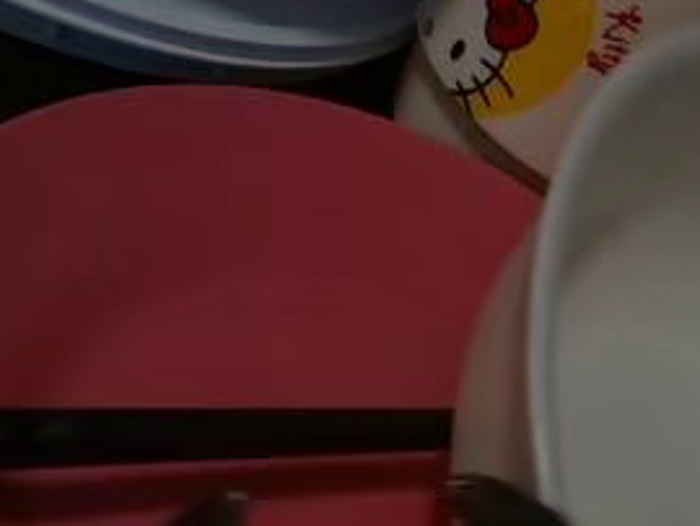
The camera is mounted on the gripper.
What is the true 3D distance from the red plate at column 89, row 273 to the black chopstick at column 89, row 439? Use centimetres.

3.9

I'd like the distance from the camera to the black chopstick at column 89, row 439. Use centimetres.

14.4

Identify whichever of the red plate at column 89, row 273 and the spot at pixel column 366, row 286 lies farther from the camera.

spot at pixel column 366, row 286

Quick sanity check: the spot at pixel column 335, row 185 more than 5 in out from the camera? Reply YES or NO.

YES

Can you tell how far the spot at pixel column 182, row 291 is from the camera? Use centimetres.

18.9

